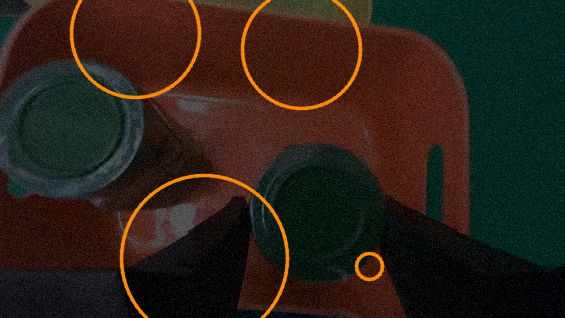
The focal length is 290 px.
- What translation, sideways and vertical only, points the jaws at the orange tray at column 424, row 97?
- right 0.067 m, then up 0.035 m
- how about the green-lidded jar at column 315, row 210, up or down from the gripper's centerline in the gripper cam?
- up
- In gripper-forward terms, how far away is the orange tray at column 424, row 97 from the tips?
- about 0.065 m
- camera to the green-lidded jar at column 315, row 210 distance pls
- about 0.087 m
